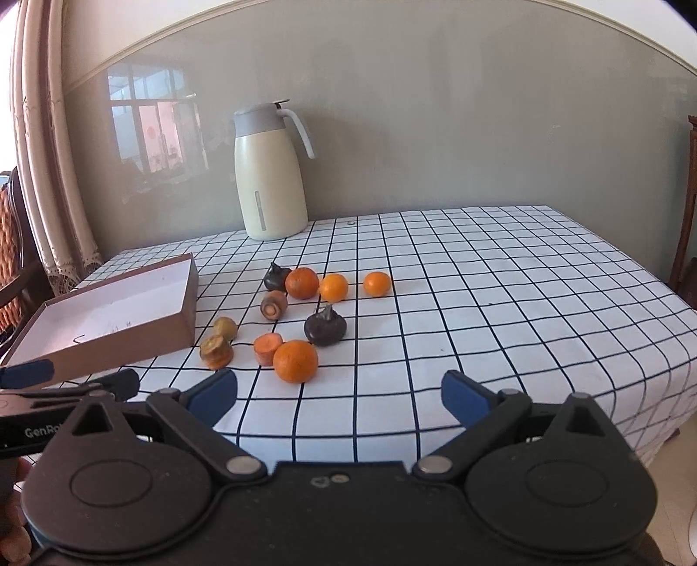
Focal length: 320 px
3D distance between pixel <590, 325> and pixel <480, 211> (millimetres) ... 434
3D distance between pixel <134, 225> and pixel <523, 345> (millimetres) ... 912
3D distance between pixel <473, 212> and pixel <195, 72> (millimetres) ... 714
camera range to pixel <401, 168> (millimetres) ... 666
less depth (pixel <523, 345> vs pixel <480, 211>) ... pixel <523, 345>
